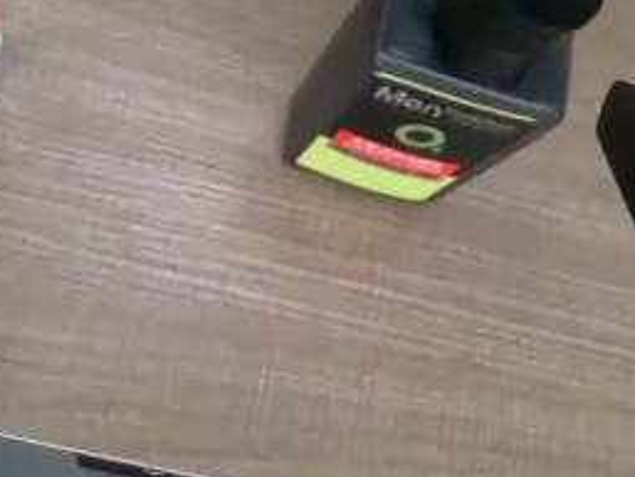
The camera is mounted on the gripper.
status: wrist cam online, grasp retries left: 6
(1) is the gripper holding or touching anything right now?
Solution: No, nothing is seen being held or touched by a gripper.
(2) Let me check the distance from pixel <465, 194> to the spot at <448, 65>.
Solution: About 4.6 inches
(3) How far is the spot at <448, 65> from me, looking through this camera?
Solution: About 9.1 inches
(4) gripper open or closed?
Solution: Can't tell from this photo, as both jaws aren't clearly in view.
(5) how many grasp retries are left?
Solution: 6 retries
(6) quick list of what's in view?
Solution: A dark bottle with a green and red label on a wood-grain surface, plus partly visible black objects at the right and bottom edges.
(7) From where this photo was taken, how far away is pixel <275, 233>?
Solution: About 12.3 inches
